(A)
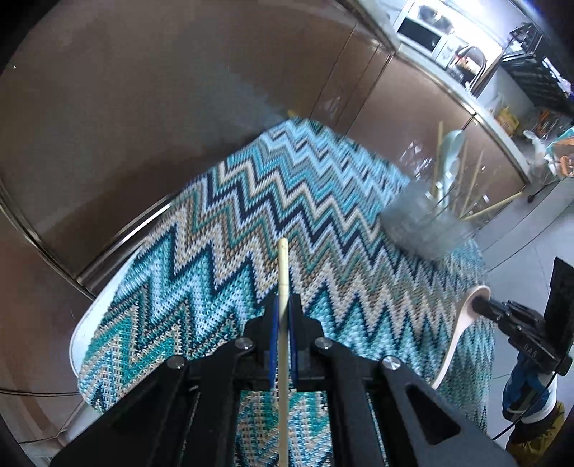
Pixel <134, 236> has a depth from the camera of 23.4 cm.
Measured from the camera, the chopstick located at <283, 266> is 12.9 cm away.
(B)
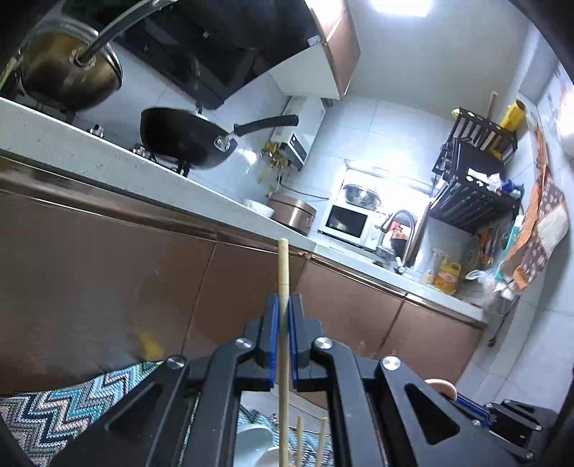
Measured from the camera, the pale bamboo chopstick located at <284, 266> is 13.1 cm away.
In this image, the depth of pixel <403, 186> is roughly 137.3 cm.
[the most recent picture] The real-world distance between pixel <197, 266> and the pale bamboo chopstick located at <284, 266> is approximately 29.9 cm.
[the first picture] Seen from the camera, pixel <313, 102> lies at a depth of 43.7 cm.
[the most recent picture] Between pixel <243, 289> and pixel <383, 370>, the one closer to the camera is pixel <383, 370>.
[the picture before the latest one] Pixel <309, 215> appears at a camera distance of 26.9 cm.
